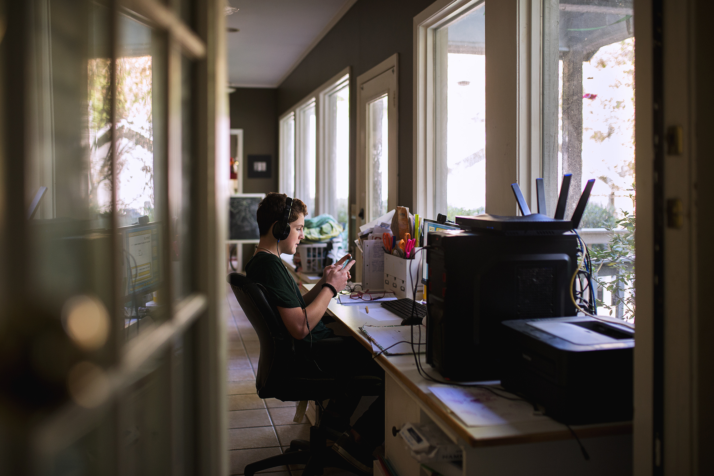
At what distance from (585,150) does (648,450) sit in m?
1.09

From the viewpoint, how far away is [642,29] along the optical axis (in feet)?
3.65

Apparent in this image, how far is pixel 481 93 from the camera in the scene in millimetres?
2498

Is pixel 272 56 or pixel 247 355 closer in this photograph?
pixel 247 355

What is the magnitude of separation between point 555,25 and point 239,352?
3387 millimetres

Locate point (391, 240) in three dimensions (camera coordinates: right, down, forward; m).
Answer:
(0.19, 0.01, 2.71)

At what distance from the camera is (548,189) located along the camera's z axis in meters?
2.02

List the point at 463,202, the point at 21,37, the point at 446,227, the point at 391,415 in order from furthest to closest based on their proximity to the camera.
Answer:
the point at 463,202 > the point at 446,227 > the point at 391,415 > the point at 21,37

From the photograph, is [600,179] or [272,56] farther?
[272,56]

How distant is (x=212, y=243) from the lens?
0.92m

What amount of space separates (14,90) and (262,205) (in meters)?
1.94

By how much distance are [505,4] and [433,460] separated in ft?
5.91

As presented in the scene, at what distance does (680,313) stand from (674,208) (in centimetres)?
22

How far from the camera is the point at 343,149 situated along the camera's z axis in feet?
16.0

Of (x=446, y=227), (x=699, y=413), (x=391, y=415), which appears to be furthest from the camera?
(x=446, y=227)

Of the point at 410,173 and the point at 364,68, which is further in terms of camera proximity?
the point at 364,68

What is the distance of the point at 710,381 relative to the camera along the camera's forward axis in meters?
1.03

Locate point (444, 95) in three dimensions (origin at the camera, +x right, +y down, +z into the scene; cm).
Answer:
(50, -82, 288)

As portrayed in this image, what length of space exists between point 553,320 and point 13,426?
1.30 meters

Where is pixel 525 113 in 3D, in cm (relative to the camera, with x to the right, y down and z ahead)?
(69, -51, 204)

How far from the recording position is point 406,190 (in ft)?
10.3

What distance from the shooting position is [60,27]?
0.69m

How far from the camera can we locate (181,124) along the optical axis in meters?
0.86
